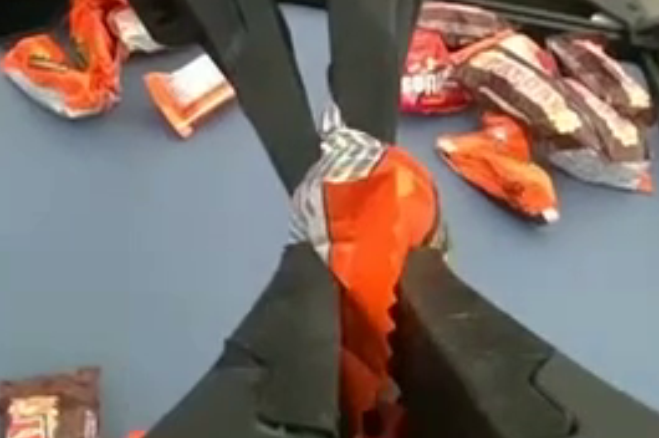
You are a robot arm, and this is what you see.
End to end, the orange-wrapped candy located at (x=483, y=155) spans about 7.1cm.
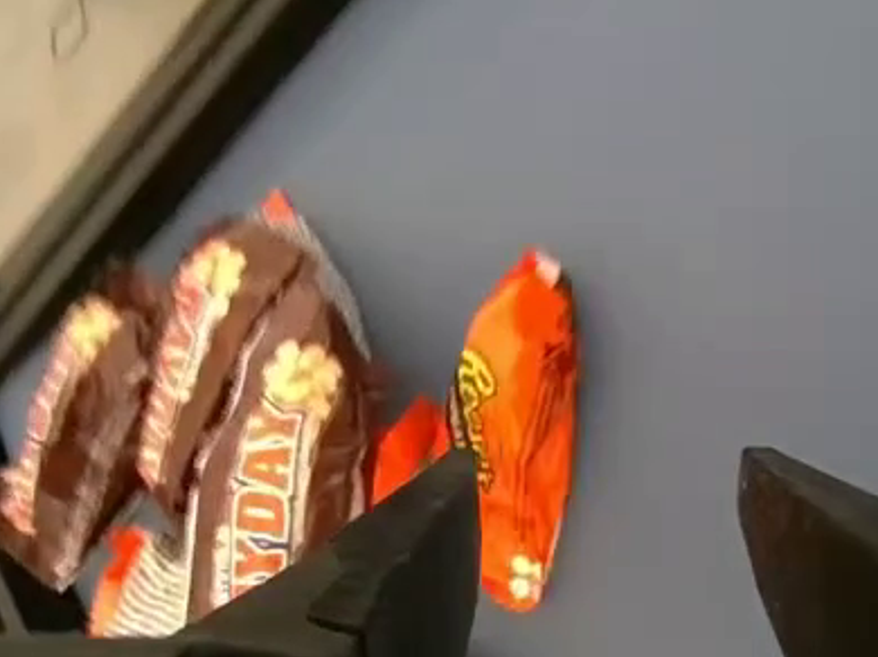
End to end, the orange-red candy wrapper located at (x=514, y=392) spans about 7.9cm.
